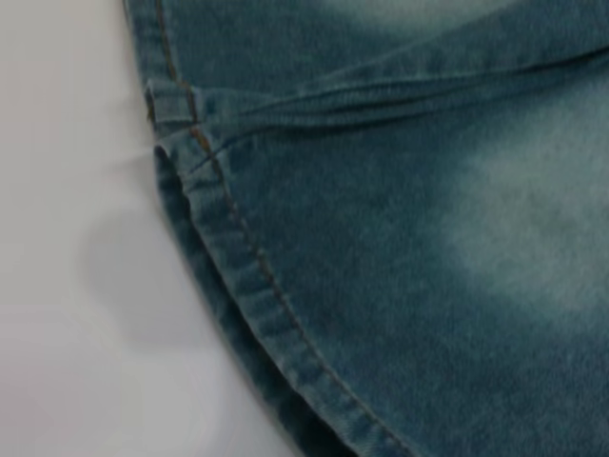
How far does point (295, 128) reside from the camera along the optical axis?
22.1cm

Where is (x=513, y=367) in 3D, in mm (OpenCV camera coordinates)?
(73, 46, 198)

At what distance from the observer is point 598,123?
0.232 m

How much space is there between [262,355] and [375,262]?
0.170ft

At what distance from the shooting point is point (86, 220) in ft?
0.688

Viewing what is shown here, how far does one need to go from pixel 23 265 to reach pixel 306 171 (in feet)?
0.346

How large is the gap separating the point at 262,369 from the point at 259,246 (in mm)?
43

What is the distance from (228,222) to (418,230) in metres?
0.070

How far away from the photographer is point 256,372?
19.7 centimetres

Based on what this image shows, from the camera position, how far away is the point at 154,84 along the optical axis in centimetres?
22.3

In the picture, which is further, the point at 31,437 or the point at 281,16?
the point at 281,16

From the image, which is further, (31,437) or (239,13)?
(239,13)

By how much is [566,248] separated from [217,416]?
0.138m

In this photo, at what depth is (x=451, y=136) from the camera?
0.227 m

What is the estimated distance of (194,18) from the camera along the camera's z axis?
24.3 centimetres

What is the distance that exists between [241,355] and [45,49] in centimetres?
14.6

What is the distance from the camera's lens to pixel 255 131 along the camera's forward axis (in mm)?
219

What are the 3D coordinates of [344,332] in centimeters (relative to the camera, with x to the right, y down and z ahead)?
(1.6, 3.5, 20.0)

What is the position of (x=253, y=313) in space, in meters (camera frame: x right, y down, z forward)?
(-0.016, 0.029, 0.203)

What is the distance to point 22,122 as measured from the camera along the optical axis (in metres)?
0.222
